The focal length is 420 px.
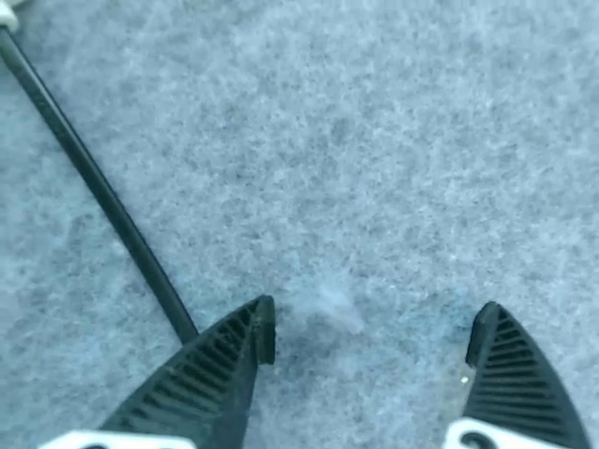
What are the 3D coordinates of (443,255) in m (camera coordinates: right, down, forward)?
(0.037, 0.009, 0.120)

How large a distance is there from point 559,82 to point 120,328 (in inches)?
5.59

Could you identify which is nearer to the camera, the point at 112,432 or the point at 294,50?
the point at 112,432

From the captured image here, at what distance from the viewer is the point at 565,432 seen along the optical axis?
2.99 inches

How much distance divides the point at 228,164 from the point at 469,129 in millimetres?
68

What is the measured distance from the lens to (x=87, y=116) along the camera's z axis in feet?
0.387

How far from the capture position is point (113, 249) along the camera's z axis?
119 millimetres

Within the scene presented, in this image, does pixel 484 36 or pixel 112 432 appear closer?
pixel 112 432

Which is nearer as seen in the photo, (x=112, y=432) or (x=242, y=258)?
(x=112, y=432)

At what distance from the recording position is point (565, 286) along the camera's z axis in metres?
0.121

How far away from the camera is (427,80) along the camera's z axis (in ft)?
0.390

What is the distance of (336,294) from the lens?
120 mm

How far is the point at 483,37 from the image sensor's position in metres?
0.119

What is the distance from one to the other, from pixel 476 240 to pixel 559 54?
57mm

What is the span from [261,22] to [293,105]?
0.024 meters

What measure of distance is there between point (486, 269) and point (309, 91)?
0.234ft

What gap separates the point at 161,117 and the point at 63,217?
0.129 ft

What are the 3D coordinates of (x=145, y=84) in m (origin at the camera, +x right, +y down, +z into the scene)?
(-0.046, -0.039, 0.118)

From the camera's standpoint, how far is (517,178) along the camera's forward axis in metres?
0.120

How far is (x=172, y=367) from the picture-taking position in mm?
91

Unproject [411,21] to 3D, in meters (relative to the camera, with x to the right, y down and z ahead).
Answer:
(0.028, -0.057, 0.118)
